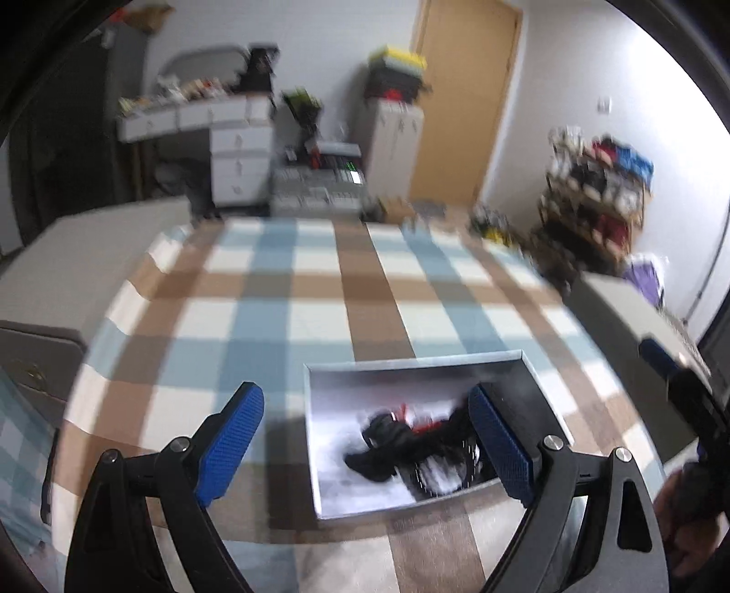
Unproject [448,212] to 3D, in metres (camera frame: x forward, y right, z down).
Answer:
(2.105, 0.670, -0.801)

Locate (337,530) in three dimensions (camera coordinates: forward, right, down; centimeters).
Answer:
(14.7, -1.9, 14.7)

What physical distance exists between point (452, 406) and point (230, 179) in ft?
5.25

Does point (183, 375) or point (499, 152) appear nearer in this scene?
point (183, 375)

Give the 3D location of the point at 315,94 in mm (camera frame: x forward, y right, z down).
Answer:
(1442, -338, -1452)

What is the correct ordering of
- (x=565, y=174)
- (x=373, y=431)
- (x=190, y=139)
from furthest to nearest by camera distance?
(x=190, y=139), (x=565, y=174), (x=373, y=431)

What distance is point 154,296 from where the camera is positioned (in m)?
0.28

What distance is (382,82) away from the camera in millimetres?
1197

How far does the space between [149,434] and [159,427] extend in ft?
0.04

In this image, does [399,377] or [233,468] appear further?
[399,377]

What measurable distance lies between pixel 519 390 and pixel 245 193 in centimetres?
162.7

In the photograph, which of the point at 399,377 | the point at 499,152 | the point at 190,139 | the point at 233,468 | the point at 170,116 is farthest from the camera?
the point at 499,152

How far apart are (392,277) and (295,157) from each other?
1.21 metres

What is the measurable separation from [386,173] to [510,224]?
1.18m

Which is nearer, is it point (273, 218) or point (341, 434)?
point (341, 434)

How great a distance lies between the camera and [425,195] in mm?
2175

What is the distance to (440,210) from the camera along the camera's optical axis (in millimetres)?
2119

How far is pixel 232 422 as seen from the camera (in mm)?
82

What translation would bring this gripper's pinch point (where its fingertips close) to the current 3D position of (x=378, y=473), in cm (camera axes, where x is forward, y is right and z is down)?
(5.1, 1.0, 8.3)

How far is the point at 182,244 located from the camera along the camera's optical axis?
1.240 feet

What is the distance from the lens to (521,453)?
6.6 cm

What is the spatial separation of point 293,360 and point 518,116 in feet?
8.35

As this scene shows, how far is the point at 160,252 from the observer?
1.067 feet

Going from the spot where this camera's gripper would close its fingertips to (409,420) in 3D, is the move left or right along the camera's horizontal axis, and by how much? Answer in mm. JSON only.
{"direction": "right", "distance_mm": 37}

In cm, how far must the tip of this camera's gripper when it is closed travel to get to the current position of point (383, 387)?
7.8

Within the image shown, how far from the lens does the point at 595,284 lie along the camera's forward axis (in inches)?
17.05

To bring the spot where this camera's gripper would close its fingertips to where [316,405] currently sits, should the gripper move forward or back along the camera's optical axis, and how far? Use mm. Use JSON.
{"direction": "forward", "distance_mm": 75}
